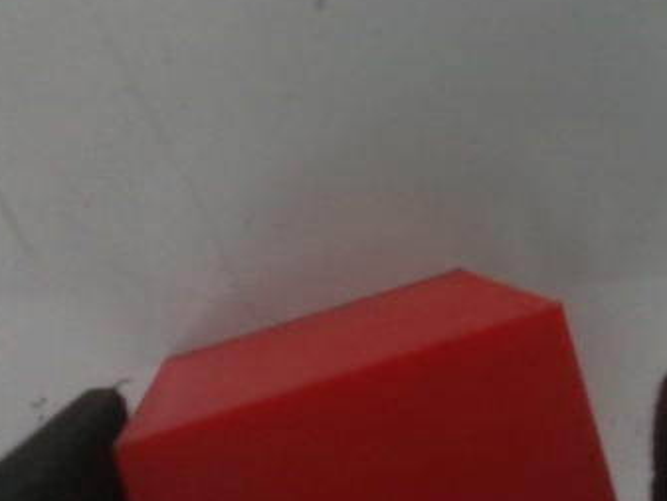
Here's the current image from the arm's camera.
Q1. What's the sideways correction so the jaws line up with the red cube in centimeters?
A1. 0.4 centimetres left, approximately.

